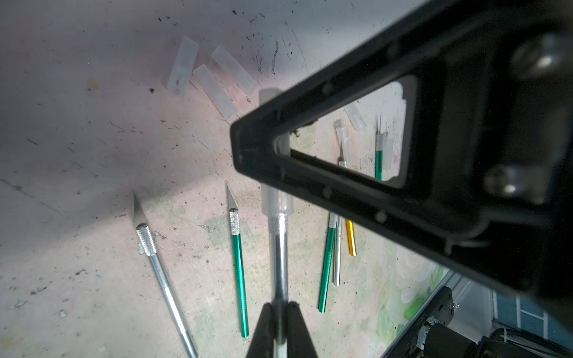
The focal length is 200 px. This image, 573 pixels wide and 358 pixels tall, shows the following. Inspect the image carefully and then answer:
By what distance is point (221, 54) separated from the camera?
0.535ft

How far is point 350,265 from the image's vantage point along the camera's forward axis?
0.259 metres

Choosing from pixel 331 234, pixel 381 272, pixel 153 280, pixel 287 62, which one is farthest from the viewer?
pixel 381 272

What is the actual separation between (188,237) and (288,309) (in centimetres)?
10.9

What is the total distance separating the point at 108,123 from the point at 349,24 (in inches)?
9.90

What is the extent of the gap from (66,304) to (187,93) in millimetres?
156

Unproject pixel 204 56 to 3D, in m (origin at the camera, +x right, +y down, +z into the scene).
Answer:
(-0.059, -0.098, 0.157)

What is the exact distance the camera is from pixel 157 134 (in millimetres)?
146

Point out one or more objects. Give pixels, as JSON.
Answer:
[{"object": "silver carving knife", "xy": [280, 248]}, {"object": "translucent protective cap", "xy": [276, 202]}]

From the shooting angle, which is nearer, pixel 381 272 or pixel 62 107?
pixel 62 107

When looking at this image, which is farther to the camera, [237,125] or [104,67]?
[104,67]

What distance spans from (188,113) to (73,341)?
165 millimetres

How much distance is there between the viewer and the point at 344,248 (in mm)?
251

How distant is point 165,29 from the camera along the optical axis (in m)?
0.144

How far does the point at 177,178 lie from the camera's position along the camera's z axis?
0.155 meters

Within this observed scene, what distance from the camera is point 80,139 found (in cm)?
12.6

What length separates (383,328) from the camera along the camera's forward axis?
0.307 meters

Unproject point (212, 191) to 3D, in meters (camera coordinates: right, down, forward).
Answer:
(-0.057, 0.001, 0.168)
